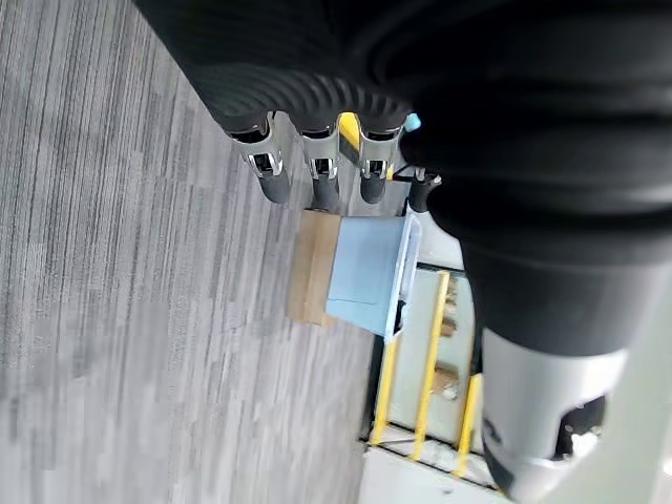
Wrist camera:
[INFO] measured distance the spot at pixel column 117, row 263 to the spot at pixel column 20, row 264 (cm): 14
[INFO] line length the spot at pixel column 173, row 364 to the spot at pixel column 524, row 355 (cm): 88
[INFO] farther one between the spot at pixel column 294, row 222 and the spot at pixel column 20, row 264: spot at pixel column 294, row 222
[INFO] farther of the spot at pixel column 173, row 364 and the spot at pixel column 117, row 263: spot at pixel column 173, row 364
